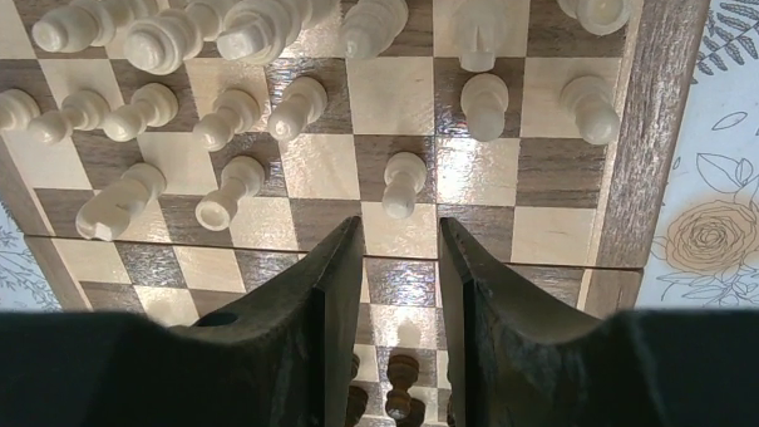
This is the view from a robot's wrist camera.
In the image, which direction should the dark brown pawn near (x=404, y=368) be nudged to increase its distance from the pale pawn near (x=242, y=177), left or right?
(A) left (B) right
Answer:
B
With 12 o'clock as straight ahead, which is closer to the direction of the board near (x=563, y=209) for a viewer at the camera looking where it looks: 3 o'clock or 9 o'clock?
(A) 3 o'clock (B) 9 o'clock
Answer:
A
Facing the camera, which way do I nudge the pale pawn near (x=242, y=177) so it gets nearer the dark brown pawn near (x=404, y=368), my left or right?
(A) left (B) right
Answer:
A
